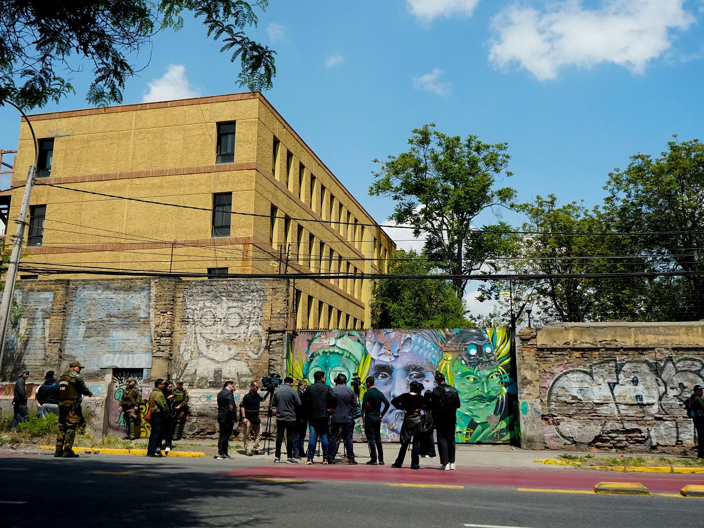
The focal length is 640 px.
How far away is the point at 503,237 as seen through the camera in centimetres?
4375

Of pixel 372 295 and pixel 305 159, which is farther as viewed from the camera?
pixel 372 295

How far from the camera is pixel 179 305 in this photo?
77.3 feet

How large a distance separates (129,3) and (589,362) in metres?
15.8

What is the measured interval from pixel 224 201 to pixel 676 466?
919 inches

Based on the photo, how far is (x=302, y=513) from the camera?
680 cm

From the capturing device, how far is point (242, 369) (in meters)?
22.4

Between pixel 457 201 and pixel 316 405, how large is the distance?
102 ft

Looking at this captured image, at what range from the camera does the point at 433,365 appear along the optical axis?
2041cm

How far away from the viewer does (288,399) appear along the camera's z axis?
46.2 feet

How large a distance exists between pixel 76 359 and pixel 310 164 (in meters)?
20.1

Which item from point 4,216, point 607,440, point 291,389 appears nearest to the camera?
point 291,389

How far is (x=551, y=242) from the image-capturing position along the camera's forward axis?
41.8 metres

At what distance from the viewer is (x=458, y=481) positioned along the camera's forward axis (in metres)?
10.6

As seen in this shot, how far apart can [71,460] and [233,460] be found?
365 centimetres

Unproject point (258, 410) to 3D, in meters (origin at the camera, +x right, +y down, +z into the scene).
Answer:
(-2.39, 3.75, 16.39)

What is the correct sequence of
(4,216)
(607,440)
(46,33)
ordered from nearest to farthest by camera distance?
(46,33), (607,440), (4,216)

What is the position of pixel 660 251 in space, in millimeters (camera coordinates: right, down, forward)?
(17737, -690, 36877)

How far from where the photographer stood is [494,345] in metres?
20.0

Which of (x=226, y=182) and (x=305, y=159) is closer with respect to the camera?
(x=226, y=182)

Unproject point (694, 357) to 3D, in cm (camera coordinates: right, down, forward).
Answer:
(954, 260, 1786)

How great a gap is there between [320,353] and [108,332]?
8.20m

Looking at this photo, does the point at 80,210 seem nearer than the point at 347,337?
No
